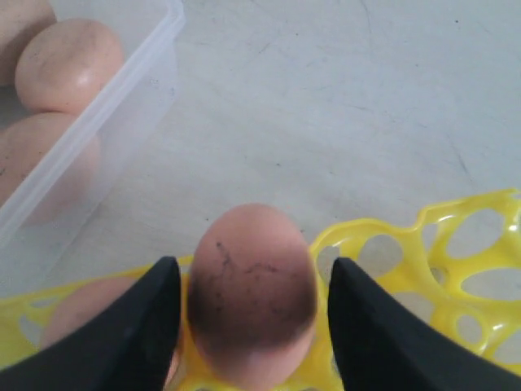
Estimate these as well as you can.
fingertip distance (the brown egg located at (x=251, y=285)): 2.2 centimeters.
